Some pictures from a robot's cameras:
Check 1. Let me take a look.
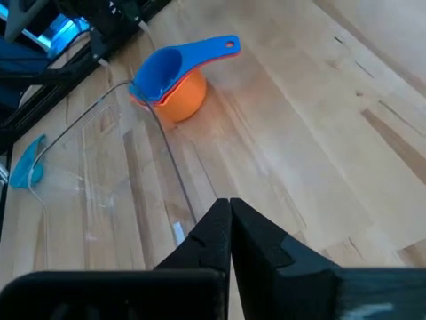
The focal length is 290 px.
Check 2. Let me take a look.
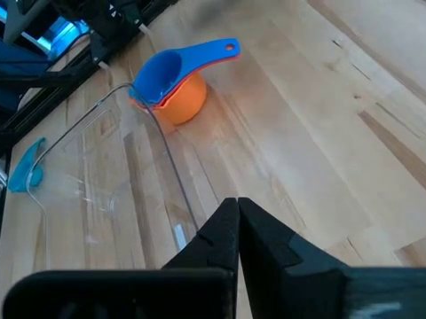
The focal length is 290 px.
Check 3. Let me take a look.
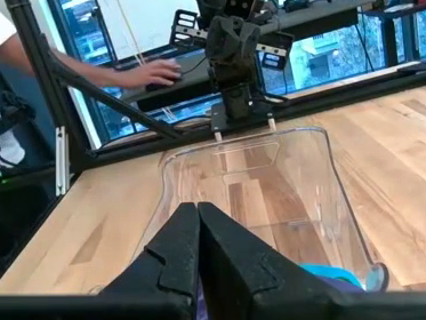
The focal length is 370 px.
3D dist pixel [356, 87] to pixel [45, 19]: 323 cm
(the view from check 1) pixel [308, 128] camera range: 28 cm
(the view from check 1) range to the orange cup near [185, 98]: 34 cm
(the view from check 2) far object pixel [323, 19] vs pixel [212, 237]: pixel [323, 19]
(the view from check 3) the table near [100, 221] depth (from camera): 55 cm
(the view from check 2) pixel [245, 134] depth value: 32 cm
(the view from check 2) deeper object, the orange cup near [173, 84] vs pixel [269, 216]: the orange cup near [173, 84]
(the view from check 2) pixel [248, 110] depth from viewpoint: 33 cm
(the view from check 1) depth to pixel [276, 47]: 34 cm
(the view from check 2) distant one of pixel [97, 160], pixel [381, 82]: pixel [97, 160]
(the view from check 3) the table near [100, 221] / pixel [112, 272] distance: 14 cm
